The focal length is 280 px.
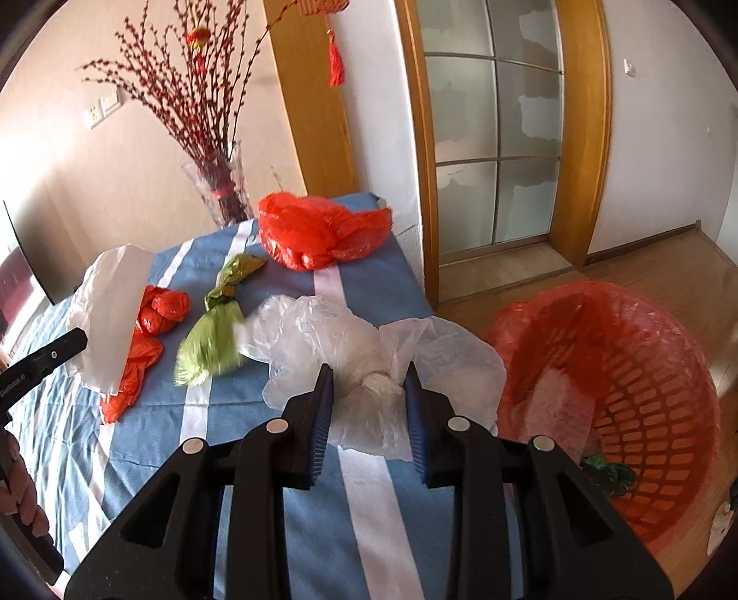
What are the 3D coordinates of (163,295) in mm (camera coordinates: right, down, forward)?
(-235, -5, 266)

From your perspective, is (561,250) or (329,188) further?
(561,250)

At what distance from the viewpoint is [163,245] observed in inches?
32.02

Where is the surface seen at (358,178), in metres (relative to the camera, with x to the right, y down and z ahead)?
(-0.030, -0.379, 0.835)

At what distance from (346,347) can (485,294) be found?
1.30m

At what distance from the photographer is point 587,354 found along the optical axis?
0.891ft

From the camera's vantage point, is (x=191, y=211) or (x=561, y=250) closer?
(x=191, y=211)

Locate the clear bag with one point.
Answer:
[369,342]

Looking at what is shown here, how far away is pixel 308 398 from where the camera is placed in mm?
92

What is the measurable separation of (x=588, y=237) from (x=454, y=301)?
0.86 m

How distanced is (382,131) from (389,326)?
80.7 centimetres

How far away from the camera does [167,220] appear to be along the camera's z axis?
761mm

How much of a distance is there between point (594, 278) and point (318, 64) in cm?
164.0

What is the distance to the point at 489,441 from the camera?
0.07m

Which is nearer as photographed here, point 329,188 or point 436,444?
point 436,444

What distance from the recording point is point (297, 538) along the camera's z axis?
0.388ft

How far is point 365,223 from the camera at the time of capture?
0.29 metres

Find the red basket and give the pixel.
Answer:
[646,416]

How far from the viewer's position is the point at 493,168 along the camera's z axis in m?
1.18
